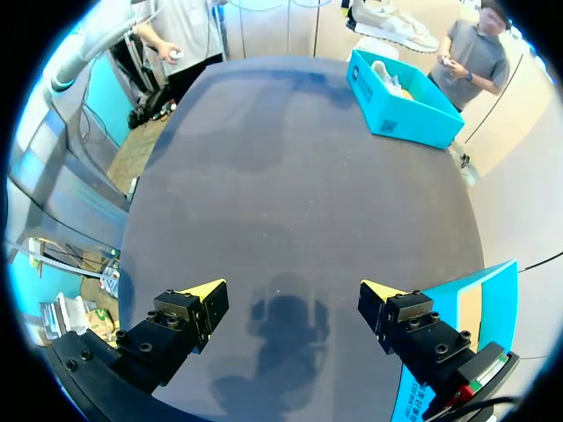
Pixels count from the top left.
depth at the spot at (378, 174)	39.0cm
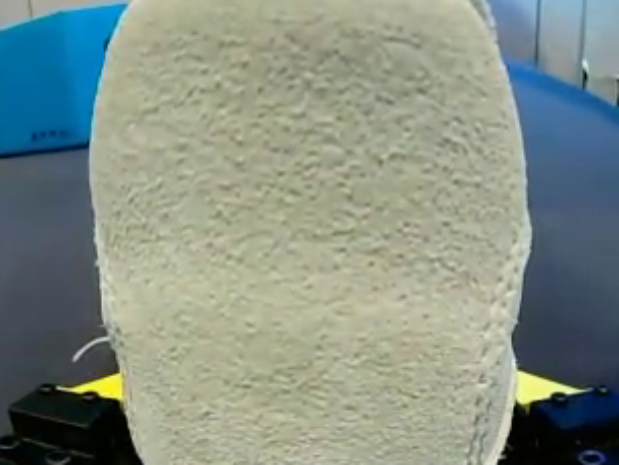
depth at the spot at (53, 394)	7.0cm
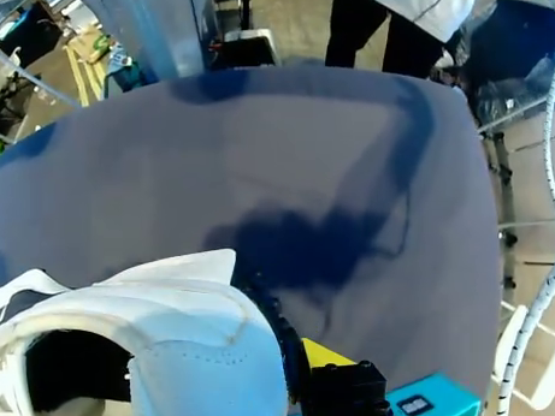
depth at the spot at (485, 256)	42.3cm
